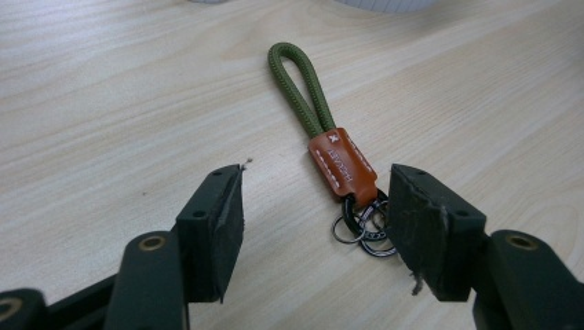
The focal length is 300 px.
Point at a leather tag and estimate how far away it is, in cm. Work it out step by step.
Position in the image: (342, 165)
Opposite edges: (324, 133), (367, 205)
Size in the image = √((367 − 324)² + (205 − 133)²) = 84 px
Real size ≈ 4.2 cm
Distance from the camera = focal length × real size / size in the image = 300 × 4.2 / 84 = 15.0 cm
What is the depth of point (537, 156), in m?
0.20
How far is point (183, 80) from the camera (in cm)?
16.2
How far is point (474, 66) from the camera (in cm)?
22.3
